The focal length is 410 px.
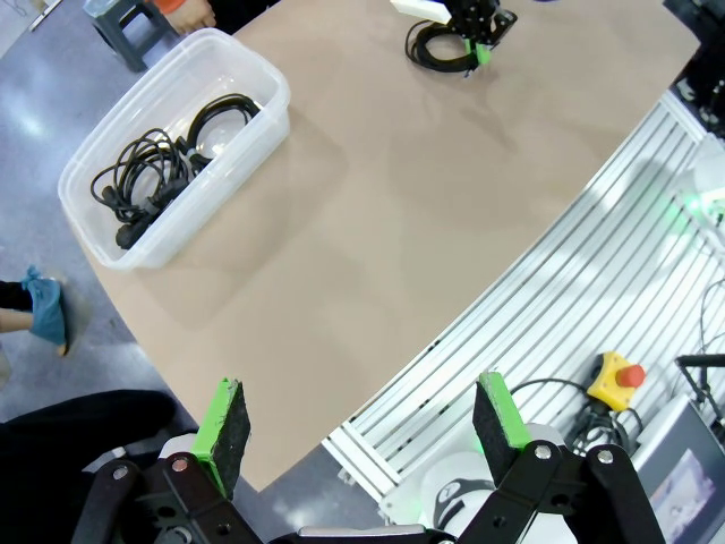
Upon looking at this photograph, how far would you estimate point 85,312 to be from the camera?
152.3 cm

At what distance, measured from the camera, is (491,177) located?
0.543 m

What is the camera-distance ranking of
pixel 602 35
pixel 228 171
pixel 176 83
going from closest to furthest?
pixel 228 171 → pixel 176 83 → pixel 602 35

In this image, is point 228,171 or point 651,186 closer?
point 228,171

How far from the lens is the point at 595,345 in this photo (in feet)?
2.099

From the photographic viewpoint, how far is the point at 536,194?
1.756ft

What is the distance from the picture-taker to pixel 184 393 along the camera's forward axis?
0.534 m

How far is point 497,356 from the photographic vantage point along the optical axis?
64.9 cm

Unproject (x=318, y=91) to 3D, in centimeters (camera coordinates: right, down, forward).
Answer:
(-6.3, -28.8, 58.1)

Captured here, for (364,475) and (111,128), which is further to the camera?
(364,475)

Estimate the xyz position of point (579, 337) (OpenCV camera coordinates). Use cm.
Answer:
(38.2, 10.0, 64.4)

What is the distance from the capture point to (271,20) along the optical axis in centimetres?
61.1

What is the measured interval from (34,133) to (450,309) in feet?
8.167

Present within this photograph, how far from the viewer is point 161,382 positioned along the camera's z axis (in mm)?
1453

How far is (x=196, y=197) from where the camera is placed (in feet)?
1.542

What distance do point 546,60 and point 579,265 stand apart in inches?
14.13

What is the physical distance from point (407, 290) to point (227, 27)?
800 millimetres

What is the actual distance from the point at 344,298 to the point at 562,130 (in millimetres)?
412

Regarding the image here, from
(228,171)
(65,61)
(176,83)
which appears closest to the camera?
(228,171)

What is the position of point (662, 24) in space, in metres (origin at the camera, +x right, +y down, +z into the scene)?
(0.629, -0.533, 0.562)

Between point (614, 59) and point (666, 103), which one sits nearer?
point (614, 59)

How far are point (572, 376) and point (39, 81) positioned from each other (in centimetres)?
302.3

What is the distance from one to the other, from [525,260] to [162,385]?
1392mm
